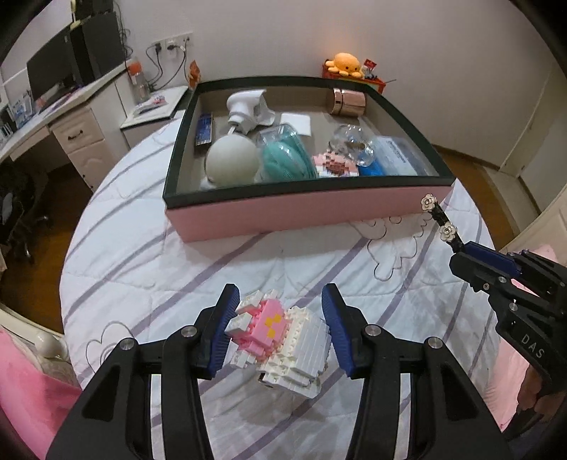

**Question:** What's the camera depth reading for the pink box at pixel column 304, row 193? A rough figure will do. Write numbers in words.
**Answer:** sixteen centimetres

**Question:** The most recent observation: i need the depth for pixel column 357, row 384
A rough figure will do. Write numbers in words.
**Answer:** twelve centimetres

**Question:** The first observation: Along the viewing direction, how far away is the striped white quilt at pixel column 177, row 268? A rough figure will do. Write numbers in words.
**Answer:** seventeen centimetres

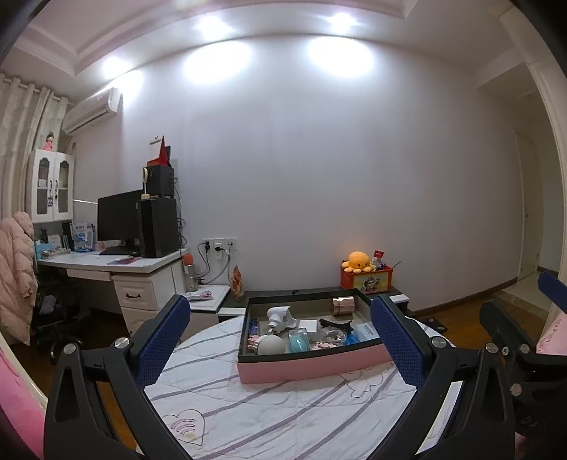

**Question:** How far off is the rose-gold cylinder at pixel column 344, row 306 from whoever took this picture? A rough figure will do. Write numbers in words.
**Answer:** forty-eight centimetres

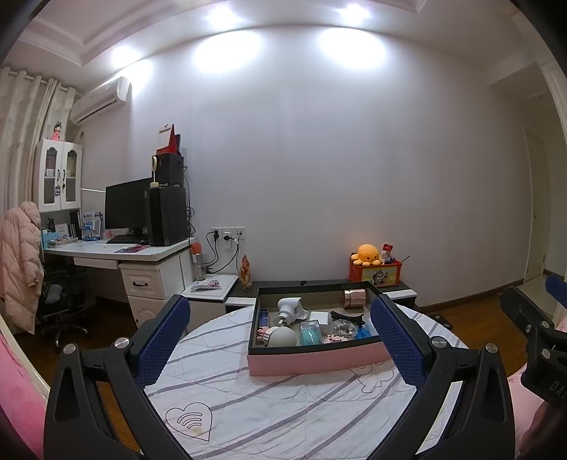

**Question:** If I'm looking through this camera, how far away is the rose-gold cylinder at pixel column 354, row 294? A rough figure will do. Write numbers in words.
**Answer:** forty-seven centimetres

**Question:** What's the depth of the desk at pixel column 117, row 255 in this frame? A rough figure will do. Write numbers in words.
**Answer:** one hundred centimetres

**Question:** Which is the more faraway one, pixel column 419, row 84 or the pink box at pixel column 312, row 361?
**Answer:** pixel column 419, row 84

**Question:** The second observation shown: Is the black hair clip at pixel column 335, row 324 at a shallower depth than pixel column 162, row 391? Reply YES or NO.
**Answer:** NO

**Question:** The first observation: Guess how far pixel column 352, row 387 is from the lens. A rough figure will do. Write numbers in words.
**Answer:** twelve centimetres

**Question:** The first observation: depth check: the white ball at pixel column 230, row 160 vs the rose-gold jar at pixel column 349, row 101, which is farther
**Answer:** the rose-gold jar

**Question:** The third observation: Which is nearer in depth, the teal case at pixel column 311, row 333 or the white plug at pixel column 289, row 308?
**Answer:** the teal case

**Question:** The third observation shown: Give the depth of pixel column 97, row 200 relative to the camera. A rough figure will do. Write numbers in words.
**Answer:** one hundred fifty-six centimetres

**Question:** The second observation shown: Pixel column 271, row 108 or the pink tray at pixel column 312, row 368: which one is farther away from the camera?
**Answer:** pixel column 271, row 108

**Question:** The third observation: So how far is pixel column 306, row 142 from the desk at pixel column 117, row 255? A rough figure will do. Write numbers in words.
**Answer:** one hundred forty-one centimetres

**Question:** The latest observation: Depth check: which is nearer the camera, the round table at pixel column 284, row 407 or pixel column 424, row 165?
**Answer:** the round table at pixel column 284, row 407

